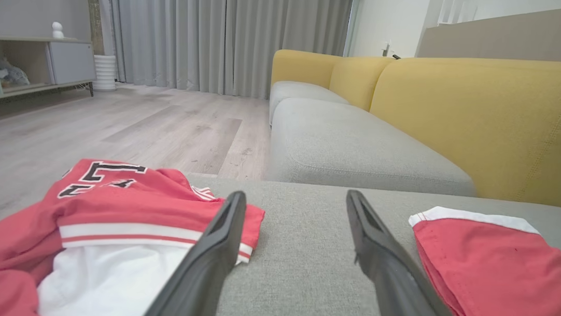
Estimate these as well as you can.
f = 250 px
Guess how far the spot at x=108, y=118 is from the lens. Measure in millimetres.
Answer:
1967
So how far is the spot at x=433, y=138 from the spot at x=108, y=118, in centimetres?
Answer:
214.4
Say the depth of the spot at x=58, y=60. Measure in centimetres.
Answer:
211.2
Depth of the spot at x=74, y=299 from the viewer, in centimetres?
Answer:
17.8
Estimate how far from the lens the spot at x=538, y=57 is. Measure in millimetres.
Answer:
893
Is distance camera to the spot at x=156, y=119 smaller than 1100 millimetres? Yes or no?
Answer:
no
